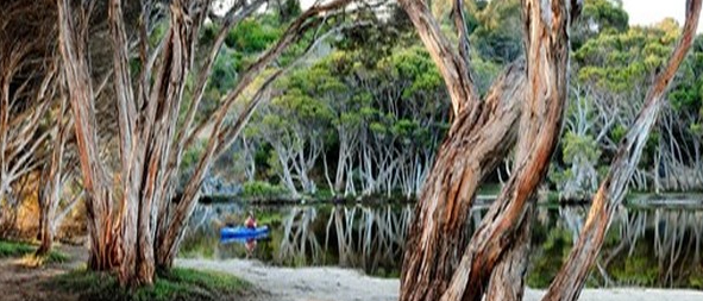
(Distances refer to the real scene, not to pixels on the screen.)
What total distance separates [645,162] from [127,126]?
4476 cm

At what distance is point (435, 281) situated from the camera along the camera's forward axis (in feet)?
18.4

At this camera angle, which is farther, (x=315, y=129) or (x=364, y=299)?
(x=315, y=129)

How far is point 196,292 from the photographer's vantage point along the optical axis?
11156 mm

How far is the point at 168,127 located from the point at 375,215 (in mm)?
28668

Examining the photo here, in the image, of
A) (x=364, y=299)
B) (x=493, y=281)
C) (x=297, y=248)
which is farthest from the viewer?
(x=297, y=248)

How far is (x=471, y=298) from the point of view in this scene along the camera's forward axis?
538 cm

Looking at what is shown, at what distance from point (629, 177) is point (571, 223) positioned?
25.6 metres

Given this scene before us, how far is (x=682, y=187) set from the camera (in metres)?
50.2

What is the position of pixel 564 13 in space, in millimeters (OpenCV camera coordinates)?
(1366, -877, 5190)

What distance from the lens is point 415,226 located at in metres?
5.88

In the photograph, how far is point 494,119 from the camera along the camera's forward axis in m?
5.73

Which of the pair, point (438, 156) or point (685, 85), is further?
point (685, 85)

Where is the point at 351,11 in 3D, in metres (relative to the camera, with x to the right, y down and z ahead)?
(0.00, -2.26, 13.14)

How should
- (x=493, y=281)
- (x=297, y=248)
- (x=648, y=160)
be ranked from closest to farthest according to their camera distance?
(x=493, y=281) < (x=297, y=248) < (x=648, y=160)

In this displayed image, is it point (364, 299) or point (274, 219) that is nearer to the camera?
point (364, 299)

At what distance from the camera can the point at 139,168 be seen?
10.7 meters

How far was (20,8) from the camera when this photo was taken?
15658 millimetres

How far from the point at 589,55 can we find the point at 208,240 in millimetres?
23826

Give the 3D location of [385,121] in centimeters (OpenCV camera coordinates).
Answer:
(192, -159, 4511)

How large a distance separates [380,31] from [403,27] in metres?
0.42

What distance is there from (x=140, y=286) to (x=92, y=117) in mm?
2573

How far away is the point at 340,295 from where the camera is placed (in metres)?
13.4
